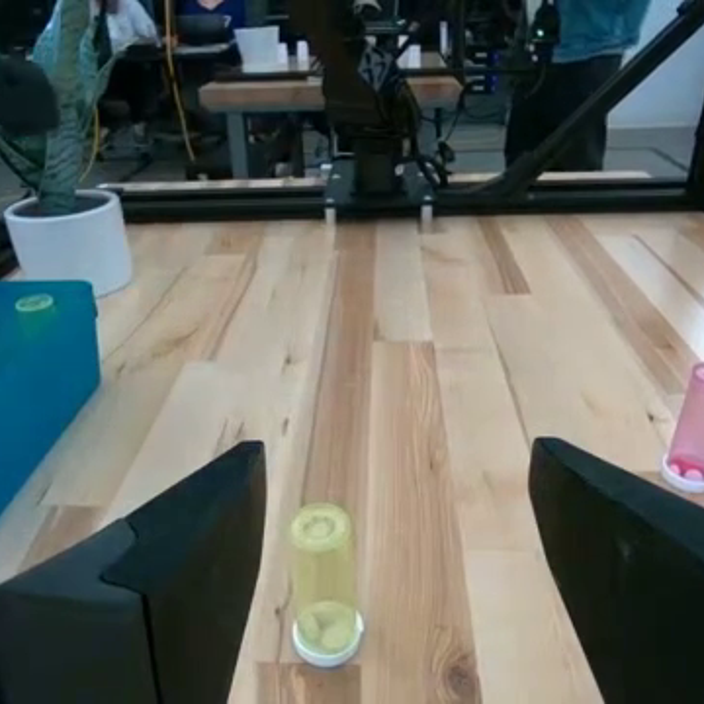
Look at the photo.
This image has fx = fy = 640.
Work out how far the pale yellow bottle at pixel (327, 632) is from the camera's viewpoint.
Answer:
24 cm.
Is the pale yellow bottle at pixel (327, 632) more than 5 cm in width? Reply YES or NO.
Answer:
NO.
